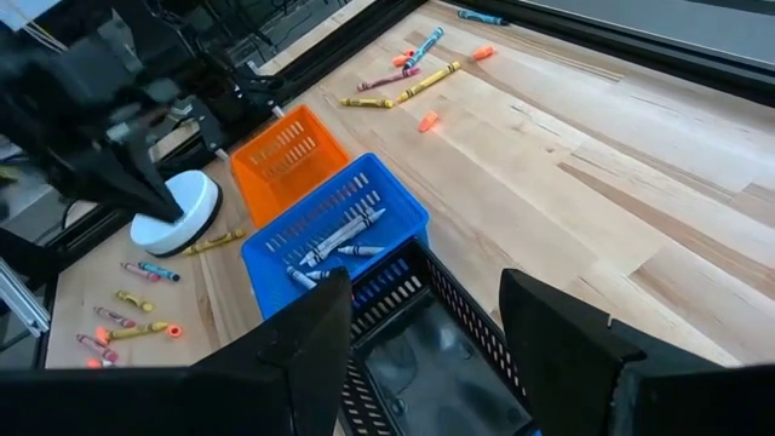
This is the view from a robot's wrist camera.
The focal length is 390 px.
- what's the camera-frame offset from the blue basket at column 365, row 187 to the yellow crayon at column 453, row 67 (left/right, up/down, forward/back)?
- right 4 inches; up 6 inches; forward 4 inches
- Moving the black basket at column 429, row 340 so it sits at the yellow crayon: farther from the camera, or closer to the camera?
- farther
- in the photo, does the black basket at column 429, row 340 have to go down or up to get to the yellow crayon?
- up
